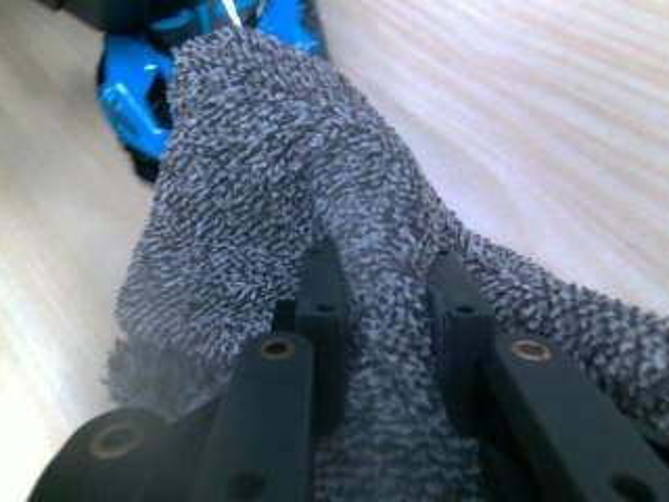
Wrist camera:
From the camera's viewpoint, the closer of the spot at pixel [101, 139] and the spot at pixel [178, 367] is the spot at pixel [178, 367].
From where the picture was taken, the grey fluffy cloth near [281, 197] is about 4 inches away.
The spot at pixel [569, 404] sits 2 inches from the camera.
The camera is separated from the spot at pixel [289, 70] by 4 inches.
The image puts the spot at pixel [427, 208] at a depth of 4 inches.
